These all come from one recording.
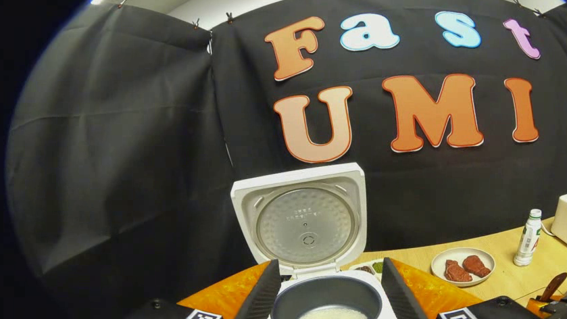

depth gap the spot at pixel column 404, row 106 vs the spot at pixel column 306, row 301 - 0.283 m
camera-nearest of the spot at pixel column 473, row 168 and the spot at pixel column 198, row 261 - the spot at pixel column 473, row 168
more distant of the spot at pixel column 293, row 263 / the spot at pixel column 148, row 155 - the spot at pixel column 148, row 155
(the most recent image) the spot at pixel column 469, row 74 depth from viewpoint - 0.507 m
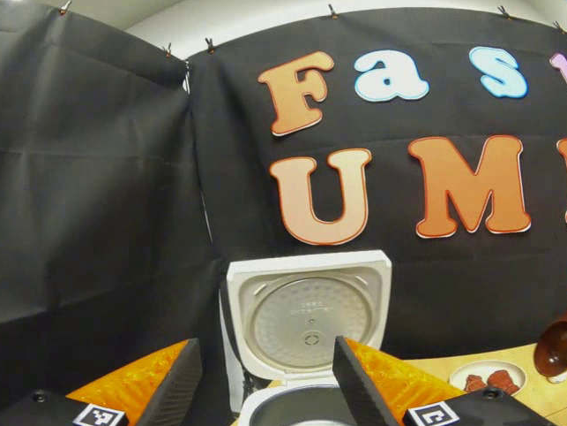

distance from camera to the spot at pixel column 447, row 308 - 0.684 m
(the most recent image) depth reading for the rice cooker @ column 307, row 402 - 0.354 m
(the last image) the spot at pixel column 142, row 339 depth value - 0.634 m
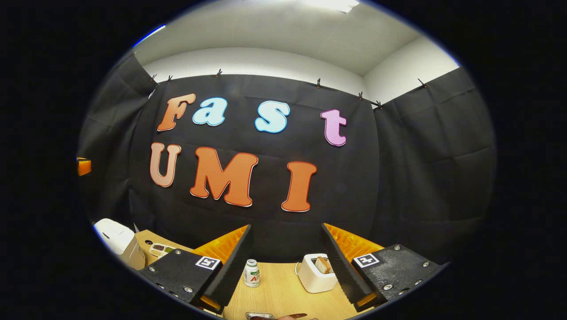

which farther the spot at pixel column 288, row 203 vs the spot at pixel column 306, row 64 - the spot at pixel column 306, row 64
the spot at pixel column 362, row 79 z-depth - 1.792 m
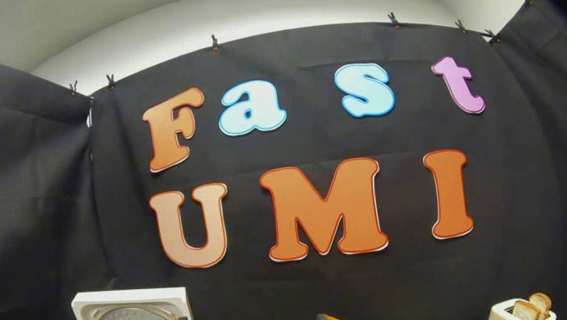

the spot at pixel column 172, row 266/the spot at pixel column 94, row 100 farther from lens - the spot at pixel column 94, row 100
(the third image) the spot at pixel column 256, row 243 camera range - 0.664 m
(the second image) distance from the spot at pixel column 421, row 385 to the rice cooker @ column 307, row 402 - 0.376 m
